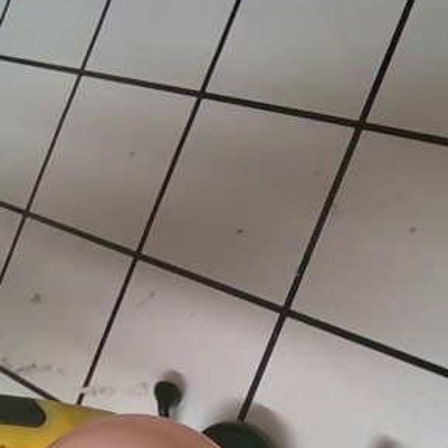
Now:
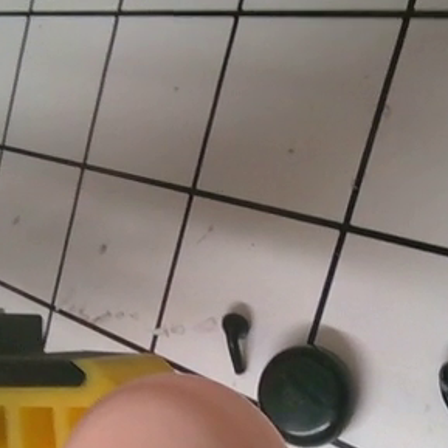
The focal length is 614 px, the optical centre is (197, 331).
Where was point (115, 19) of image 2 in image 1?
[77, 77]
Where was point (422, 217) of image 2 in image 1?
[358, 312]
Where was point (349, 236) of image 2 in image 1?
[288, 320]
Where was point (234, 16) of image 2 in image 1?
[197, 96]
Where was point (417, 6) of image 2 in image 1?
[369, 120]
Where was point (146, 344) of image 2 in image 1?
[71, 402]
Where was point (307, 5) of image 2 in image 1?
[268, 99]
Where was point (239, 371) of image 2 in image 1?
hidden
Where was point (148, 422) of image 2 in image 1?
moved
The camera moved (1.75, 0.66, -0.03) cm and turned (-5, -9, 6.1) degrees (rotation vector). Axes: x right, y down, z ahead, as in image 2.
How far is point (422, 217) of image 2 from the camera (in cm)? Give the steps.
In image 1: (358, 312)
Lens distortion: small
With the camera's turn undone = (358, 312) rotated by (5, 9, -6.1) degrees = (462, 232)
Disparity in x = 462 − 422 = 40 px
Pixels from centre = 462 − 197 = 265 px
Depth = (focal length × move right − pixels from centre × move ahead) ÷ disparity = (614 × 1.75 − 265 × (-0.03)) ÷ 40 = (1074.5 − (-7.95)) ÷ 40 = 1082.45 ÷ 40 = 27.1 cm
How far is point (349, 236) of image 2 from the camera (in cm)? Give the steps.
In image 1: (288, 320)
Lens distortion: small
With the camera's turn undone = (288, 320) rotated by (5, 9, -6.1) degrees = (386, 249)
Disparity in x = 386 − 349 = 37 px
Pixels from centre = 386 − 197 = 189 px
Depth = (focal length × move right − pixels from centre × move ahead) ÷ disparity = (614 × 1.75 − 189 × (-0.03)) ÷ 37 = (1074.5 − (-5.67)) ÷ 37 = 1080.17 ÷ 37 = 29.2 cm
